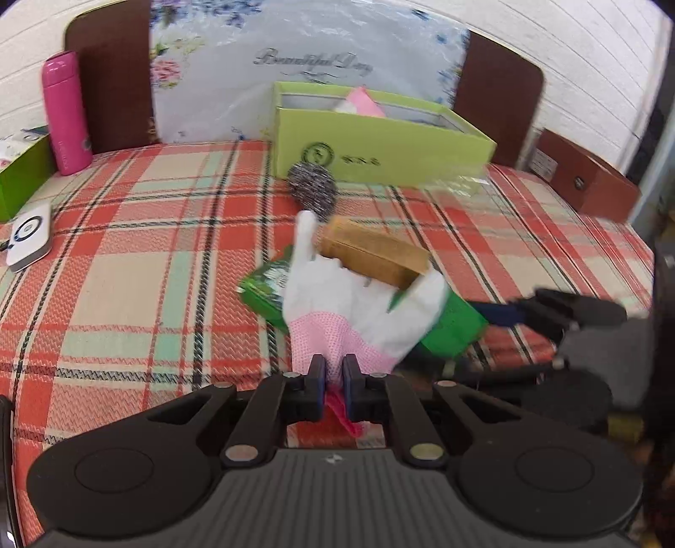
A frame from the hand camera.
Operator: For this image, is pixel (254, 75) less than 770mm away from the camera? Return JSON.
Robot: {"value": true}
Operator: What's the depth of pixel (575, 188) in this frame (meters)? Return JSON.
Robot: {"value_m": 0.463}
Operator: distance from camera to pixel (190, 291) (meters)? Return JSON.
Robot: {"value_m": 0.222}
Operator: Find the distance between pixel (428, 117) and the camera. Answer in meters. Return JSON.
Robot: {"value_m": 0.453}
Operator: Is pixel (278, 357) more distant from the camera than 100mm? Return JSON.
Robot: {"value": true}
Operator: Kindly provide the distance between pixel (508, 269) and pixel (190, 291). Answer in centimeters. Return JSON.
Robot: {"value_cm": 31.3}
